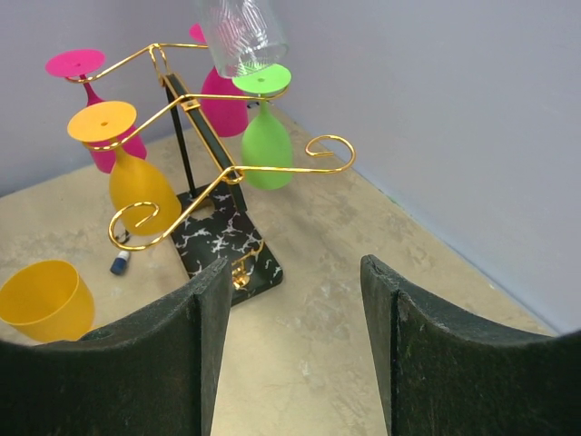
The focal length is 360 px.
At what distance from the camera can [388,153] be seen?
0.710 meters

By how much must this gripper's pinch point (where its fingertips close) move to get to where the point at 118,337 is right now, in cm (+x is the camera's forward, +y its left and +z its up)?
(-7.8, 3.5, -0.7)

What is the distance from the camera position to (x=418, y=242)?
66.4cm

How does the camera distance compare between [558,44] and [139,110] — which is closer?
[558,44]

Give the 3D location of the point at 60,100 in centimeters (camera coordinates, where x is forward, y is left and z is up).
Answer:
(70.2, 47.1, 24.4)

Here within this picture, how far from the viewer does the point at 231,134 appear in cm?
63.5

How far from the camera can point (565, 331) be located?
1.834 ft

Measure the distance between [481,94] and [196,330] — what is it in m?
0.555

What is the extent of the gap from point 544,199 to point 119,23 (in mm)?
804

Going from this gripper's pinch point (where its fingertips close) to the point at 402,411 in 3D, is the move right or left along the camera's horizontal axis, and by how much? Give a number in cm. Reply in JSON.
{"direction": "right", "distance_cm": 2.9}

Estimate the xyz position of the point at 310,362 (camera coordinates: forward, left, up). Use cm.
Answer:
(51.3, -2.1, -20.2)

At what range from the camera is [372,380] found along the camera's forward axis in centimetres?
50.0

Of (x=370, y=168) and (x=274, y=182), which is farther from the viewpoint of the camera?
(x=370, y=168)

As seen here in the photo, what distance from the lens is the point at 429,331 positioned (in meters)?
0.073

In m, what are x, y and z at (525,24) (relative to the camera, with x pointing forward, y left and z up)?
(0.435, -0.282, 0.245)

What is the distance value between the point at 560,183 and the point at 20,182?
0.986 metres

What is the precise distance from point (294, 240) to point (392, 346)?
55.8 cm

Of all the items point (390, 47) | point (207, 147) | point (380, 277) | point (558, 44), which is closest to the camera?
point (380, 277)

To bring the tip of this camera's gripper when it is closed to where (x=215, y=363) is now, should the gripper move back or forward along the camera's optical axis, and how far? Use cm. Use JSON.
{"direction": "back", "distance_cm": 3.0}

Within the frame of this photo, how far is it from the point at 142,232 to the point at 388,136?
47.4cm

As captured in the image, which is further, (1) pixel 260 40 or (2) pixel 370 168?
(2) pixel 370 168

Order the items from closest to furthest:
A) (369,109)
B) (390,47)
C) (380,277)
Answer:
(380,277) < (390,47) < (369,109)

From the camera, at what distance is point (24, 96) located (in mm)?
662

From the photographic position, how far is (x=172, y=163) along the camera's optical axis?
78.4 centimetres

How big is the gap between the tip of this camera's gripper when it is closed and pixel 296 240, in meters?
0.508

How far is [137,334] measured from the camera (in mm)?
72

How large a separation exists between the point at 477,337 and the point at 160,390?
6.3 centimetres
